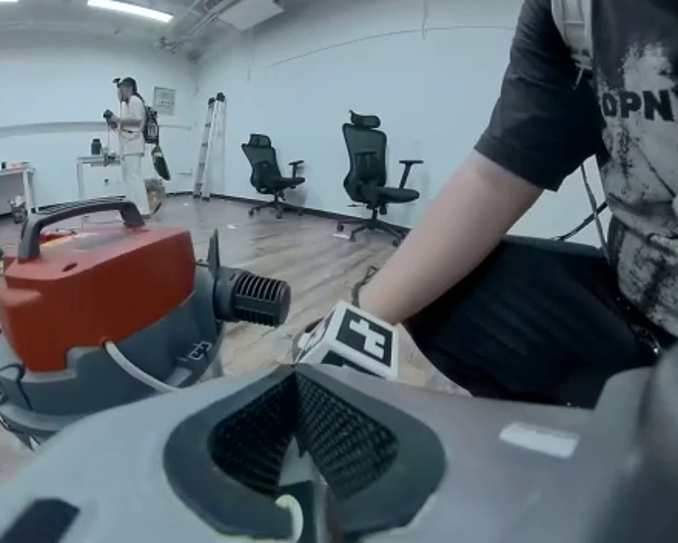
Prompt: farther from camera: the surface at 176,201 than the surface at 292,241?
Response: yes

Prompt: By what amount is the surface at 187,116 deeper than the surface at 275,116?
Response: 0.76 meters

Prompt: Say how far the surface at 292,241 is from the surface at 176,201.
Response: 3.02 meters

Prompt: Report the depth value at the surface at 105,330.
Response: 0.12 meters

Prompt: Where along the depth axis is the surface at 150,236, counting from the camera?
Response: 0.17 meters

